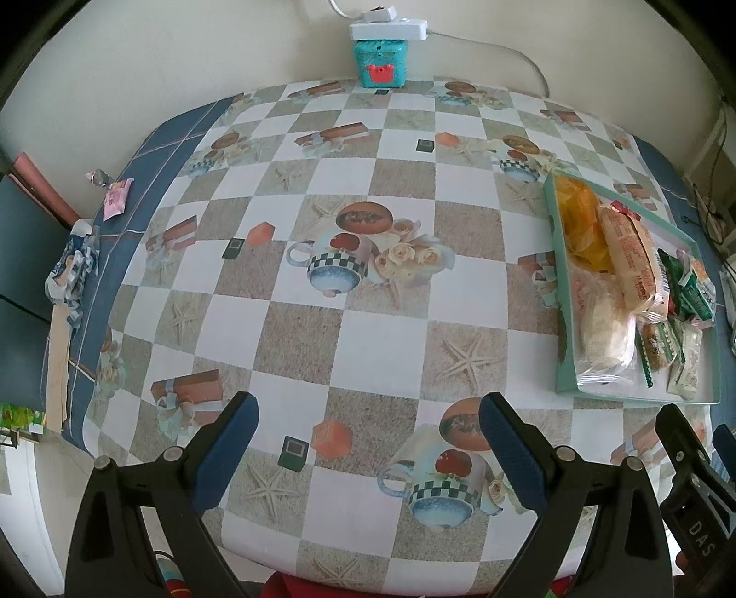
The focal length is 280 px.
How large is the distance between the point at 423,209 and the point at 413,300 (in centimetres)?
9.5

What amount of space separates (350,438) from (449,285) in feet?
0.462

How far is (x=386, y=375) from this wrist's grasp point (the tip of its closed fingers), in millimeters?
74

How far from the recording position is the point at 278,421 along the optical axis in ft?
0.647

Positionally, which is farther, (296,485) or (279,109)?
(279,109)

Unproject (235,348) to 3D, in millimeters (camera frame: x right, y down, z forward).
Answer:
(-112, 28, 222)

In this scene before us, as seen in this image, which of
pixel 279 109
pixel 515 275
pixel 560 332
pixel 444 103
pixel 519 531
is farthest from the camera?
pixel 279 109

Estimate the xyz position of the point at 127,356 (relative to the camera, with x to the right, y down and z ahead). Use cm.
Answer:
(-27.0, 4.5, 23.1)

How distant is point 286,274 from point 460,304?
0.149 metres

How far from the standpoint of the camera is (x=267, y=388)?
0.207 m

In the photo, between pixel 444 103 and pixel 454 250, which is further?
pixel 444 103

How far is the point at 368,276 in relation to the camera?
232 mm

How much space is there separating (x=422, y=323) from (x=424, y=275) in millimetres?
41

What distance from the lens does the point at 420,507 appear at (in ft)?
0.537

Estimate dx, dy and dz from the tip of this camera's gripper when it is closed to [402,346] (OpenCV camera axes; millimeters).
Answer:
(27, -12, 79)

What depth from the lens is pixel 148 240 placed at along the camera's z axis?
11.28 inches

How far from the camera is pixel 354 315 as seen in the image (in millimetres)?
222

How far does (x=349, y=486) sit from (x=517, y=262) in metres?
0.227

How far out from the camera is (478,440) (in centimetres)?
17.9

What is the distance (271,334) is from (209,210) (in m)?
0.190

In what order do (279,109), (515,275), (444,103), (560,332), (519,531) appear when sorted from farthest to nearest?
(279,109), (444,103), (515,275), (560,332), (519,531)

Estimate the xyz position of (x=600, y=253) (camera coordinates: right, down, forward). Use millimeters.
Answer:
(203, -54, 179)

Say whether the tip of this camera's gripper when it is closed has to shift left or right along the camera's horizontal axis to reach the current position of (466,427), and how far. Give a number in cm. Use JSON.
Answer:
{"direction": "right", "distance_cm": 7.2}

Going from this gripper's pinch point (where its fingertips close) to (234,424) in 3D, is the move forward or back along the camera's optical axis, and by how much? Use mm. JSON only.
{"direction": "back", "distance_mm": 45}

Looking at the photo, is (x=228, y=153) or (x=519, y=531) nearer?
(x=519, y=531)

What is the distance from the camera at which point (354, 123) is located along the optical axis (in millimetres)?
311

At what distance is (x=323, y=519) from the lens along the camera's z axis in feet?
0.543
